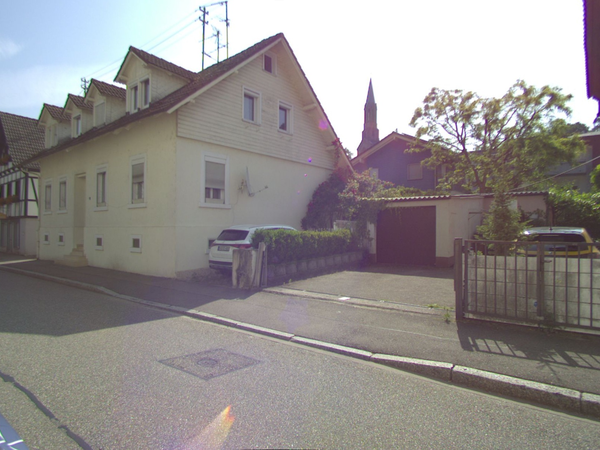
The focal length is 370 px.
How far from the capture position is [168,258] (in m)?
11.6

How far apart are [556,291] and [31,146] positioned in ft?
93.8

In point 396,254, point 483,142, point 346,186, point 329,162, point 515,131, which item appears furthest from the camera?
point 483,142

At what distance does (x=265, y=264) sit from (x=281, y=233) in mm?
1273

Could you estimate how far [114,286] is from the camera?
1041 centimetres

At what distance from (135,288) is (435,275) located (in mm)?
8702

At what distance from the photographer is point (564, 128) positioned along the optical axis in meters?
21.0

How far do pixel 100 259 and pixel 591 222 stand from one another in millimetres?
21595

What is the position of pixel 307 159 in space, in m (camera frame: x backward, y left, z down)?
(-16.52, -0.32, -2.82)

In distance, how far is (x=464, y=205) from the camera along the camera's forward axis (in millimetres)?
14637

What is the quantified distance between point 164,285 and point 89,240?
273 inches

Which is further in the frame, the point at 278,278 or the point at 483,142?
the point at 483,142

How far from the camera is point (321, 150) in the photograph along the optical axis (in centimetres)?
1749

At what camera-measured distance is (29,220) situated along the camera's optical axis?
22.5m

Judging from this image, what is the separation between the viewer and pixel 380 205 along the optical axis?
1455cm

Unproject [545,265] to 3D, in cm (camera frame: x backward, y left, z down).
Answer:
(-574, -363, 59)

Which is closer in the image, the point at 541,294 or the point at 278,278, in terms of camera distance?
the point at 541,294

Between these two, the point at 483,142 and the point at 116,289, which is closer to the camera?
the point at 116,289

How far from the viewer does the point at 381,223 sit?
14.8 meters

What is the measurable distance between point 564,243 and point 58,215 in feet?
65.1

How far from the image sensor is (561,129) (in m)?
21.1

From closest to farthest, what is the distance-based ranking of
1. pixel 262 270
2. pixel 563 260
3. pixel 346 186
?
pixel 563 260 → pixel 262 270 → pixel 346 186

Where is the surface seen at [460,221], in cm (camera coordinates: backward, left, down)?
(-1415, -593, -11)
